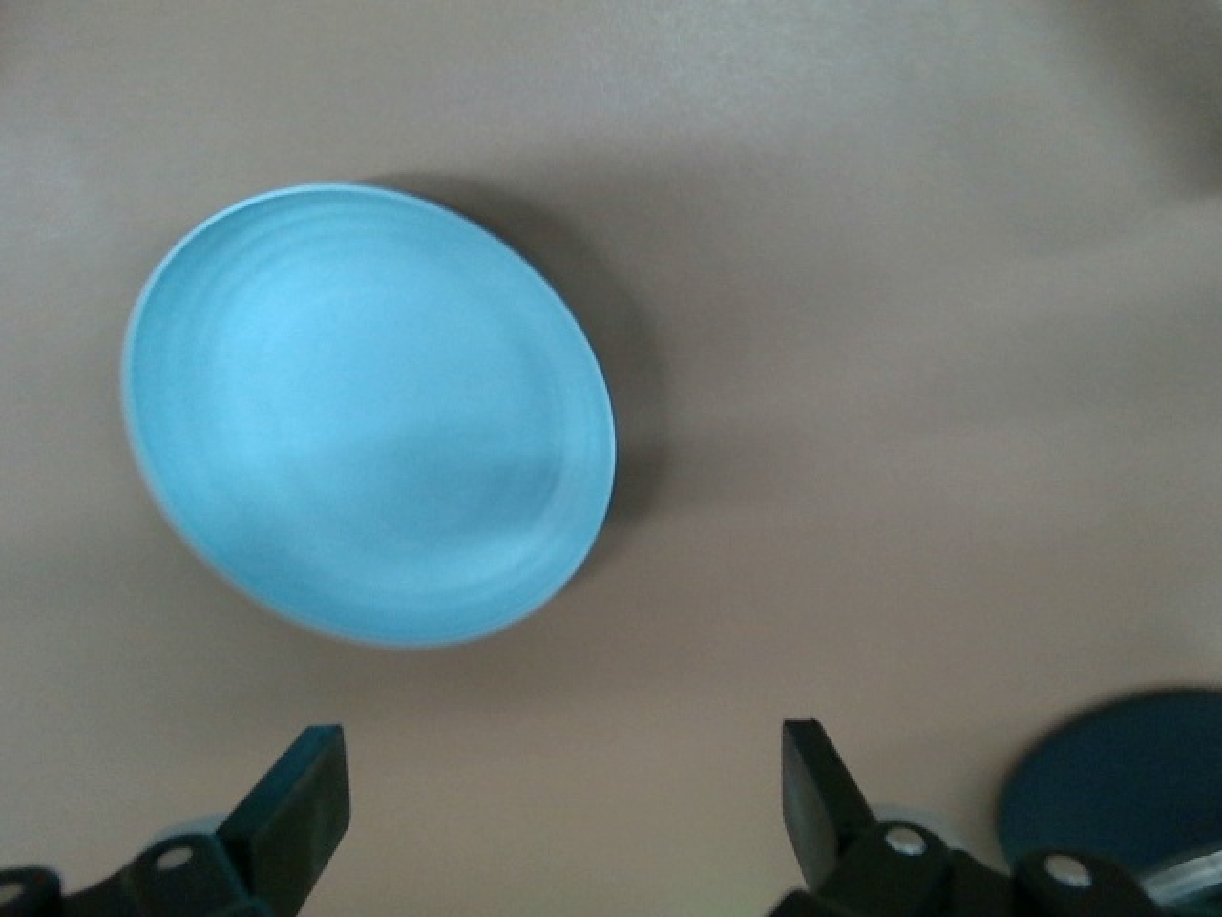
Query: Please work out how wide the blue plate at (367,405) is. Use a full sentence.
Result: From the image, the width of the blue plate at (367,405) is estimated at 203 mm.
